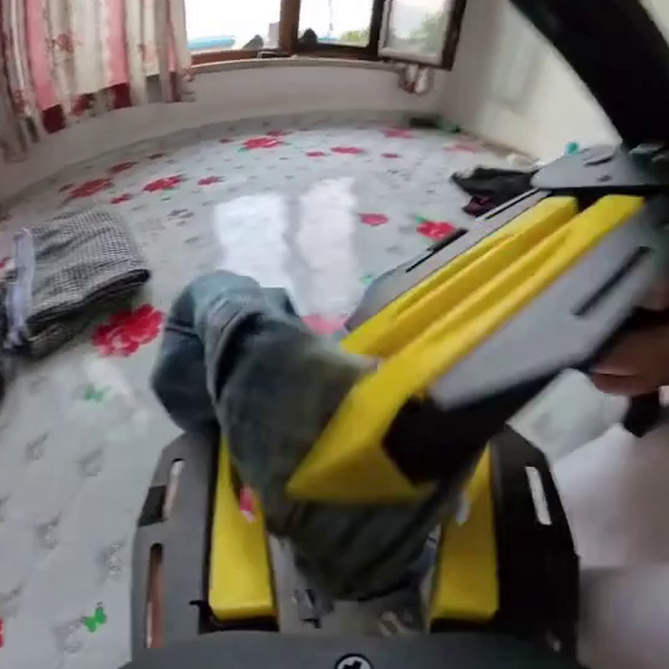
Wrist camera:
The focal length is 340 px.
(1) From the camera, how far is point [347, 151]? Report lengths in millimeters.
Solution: Roughly 1603 mm from the viewpoint.
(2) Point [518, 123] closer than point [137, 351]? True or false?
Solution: False.
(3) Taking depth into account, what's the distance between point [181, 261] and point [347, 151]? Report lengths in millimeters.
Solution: 1142 mm or so.
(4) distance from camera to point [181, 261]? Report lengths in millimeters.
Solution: Looks like 820 mm.
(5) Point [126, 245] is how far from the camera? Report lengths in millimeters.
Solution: Depth: 752 mm.
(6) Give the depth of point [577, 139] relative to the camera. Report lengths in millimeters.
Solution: The depth is 1673 mm.
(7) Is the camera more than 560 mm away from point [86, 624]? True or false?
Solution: False.
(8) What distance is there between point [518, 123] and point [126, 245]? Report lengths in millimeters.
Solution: 2477 mm
